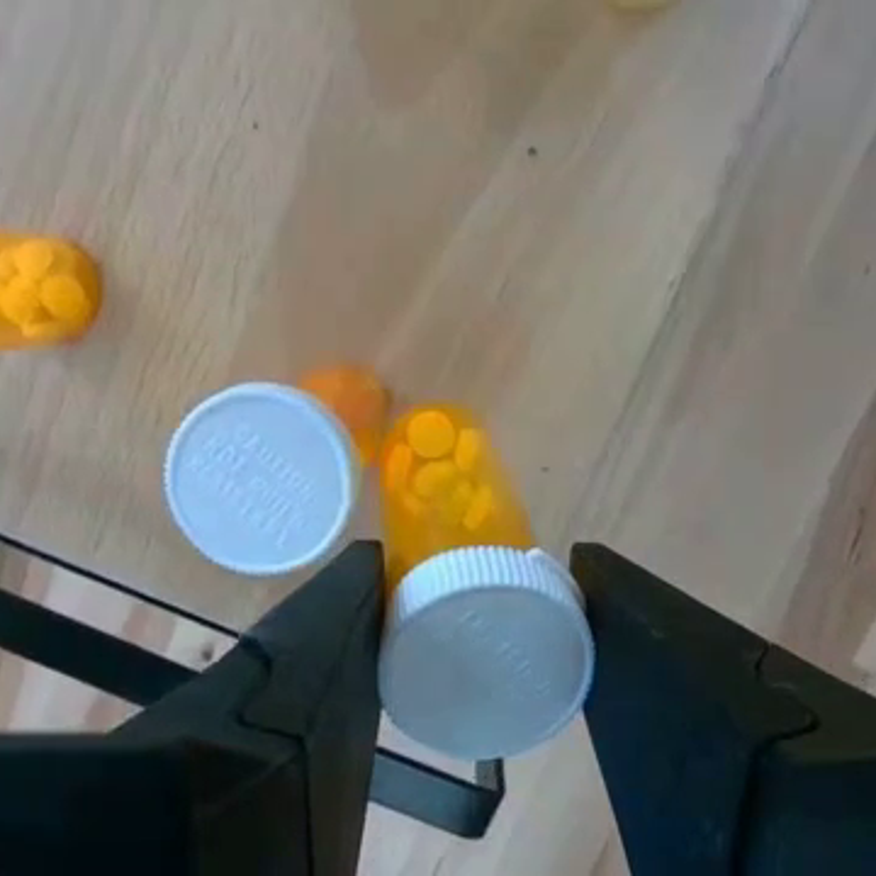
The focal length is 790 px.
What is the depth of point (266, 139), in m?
0.157
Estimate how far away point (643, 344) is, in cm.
15.9
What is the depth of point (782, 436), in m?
0.306
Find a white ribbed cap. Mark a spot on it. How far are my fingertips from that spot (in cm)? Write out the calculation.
Where the fingertips would meet: pixel (492, 583), depth ≈ 11.0 cm
White ribbed cap: pixel (259, 458), depth ≈ 10.7 cm
Forward = object depth - fingertip depth = 10.7 - 11.0 = -0.3 cm
Right of the fingertips ≈ -3.2 cm
Down from the fingertips ≈ -1.7 cm
Straight-line distance = sqrt(forward^2 + right^2 + down^2) = sqrt((-0.3)^2 + (-3.2)^2 + (-1.7)^2) = 3.6 cm
